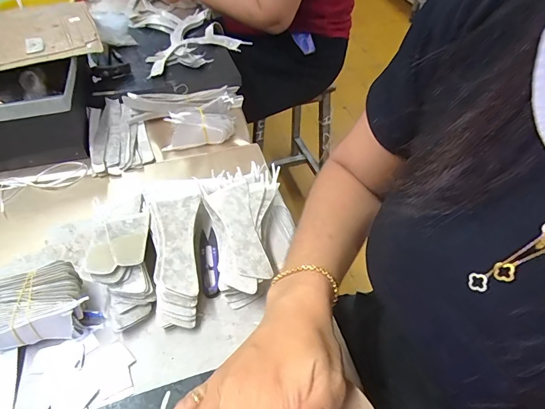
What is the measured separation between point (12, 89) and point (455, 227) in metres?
0.71

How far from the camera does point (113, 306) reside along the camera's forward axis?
392 mm

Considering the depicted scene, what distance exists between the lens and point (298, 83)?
102.8 centimetres

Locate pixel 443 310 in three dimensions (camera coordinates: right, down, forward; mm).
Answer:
(101, 63, 229)

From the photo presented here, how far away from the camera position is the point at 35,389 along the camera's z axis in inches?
13.63

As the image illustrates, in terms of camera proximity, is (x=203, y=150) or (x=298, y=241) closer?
(x=298, y=241)

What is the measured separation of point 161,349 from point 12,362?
15.2 centimetres

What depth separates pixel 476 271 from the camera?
20.6 cm

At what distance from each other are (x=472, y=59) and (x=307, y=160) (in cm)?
133.1

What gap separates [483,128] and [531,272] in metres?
0.07

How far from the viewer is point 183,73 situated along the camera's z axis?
0.74 metres

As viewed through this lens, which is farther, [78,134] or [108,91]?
[108,91]

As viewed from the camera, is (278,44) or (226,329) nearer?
(226,329)

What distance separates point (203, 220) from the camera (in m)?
0.50

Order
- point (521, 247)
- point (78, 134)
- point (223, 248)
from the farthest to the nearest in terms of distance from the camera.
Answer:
point (78, 134) > point (223, 248) > point (521, 247)

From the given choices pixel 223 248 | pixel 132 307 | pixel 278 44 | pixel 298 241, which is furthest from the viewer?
pixel 278 44

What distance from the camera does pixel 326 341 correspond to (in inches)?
9.27

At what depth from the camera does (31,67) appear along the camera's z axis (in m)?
0.58

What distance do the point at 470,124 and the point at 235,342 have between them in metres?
0.30

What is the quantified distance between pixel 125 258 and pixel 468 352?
328 mm

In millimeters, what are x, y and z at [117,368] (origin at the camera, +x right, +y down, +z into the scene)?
(-158, 167, 363)

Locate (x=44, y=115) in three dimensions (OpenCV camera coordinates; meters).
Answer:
(-0.335, -0.130, 0.514)

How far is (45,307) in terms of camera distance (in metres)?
0.35
